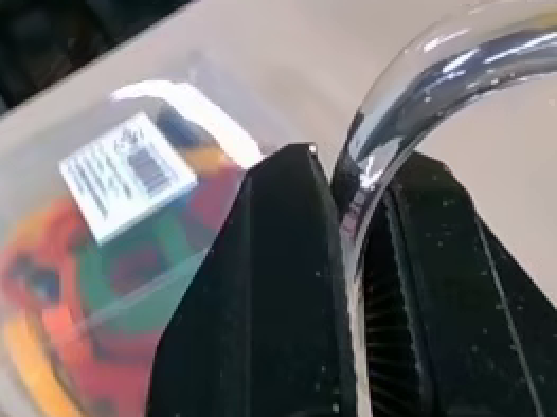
distance camera to the point at (312,257) (inches) = 2.8
distance camera to the point at (54,284) (inches) = 9.2
distance camera to the point at (136,333) (inches) = 8.5
distance camera to the point at (155,379) (inches) = 2.6
distance camera to the point at (212,168) (inches) = 9.6
distance camera to the point at (212,261) (inches) = 2.9
spatial distance the point at (212,261) to the point at (155,379) (inches) = 0.5
sensor-to-point at (85,327) distance (inches) = 8.6
